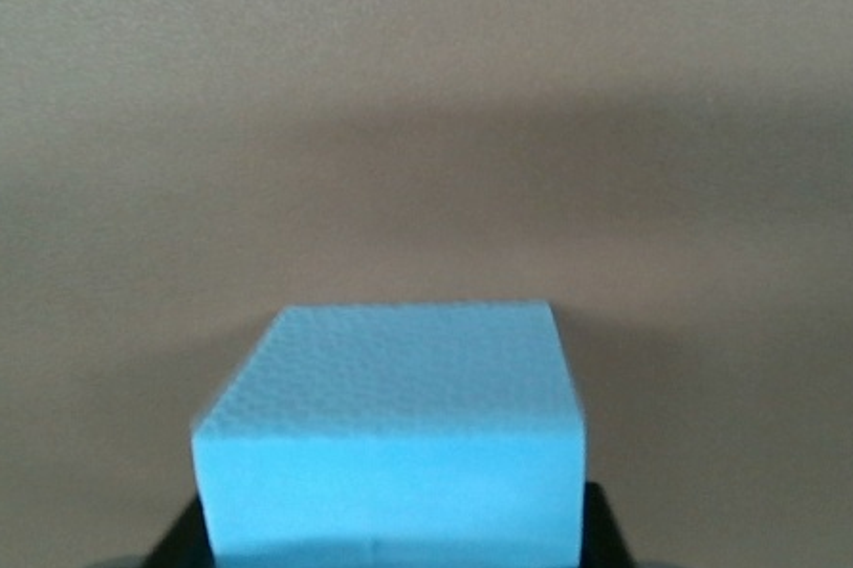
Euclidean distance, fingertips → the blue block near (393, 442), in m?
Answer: 0.056 m.
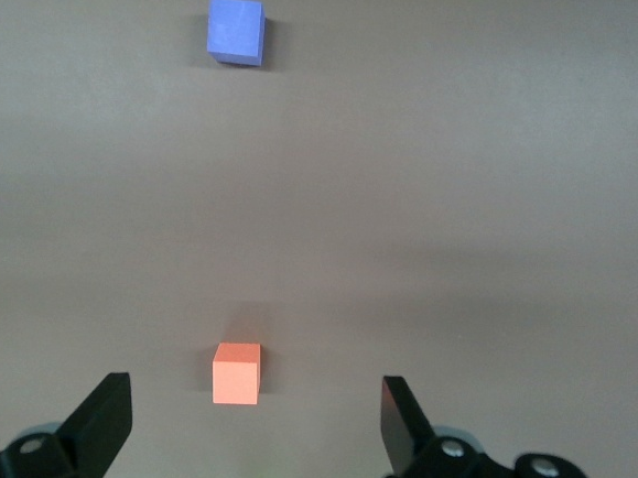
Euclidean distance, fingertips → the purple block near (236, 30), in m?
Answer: 0.435 m.
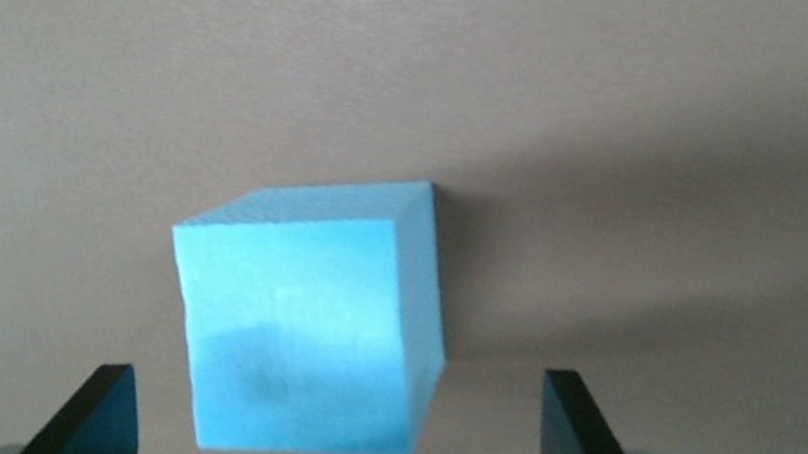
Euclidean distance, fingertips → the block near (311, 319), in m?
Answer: 0.017 m.
